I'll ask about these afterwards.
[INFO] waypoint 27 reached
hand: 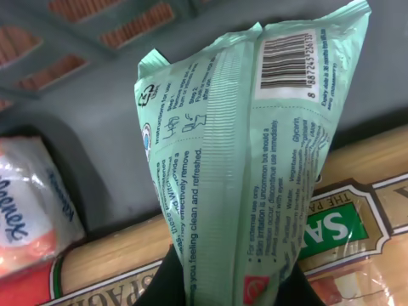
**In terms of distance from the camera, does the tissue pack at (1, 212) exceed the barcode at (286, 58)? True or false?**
True

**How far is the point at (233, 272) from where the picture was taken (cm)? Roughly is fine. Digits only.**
6

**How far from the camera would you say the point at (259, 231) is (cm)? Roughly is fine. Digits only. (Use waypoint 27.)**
7

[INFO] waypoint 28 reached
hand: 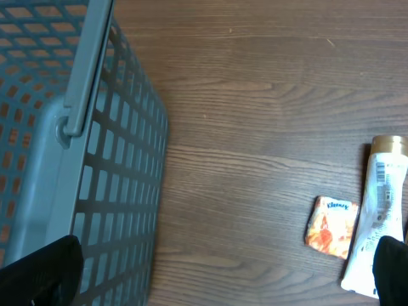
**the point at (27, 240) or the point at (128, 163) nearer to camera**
point at (128, 163)

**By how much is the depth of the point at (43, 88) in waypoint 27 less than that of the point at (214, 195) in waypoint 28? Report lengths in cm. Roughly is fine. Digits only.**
32

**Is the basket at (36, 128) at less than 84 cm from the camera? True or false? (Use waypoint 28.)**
True

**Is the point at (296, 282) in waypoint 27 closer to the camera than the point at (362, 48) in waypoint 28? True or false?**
True

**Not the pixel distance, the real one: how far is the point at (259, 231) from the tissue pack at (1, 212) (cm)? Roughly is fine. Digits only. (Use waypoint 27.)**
11

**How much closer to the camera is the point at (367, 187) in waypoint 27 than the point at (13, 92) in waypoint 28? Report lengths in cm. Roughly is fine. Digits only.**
34

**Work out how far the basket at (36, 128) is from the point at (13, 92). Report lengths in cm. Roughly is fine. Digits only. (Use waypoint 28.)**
7

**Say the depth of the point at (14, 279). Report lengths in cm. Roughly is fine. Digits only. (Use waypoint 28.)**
7

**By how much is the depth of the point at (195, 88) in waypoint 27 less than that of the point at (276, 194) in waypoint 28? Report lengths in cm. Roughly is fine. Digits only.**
33

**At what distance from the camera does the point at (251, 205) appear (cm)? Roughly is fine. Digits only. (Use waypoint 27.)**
7

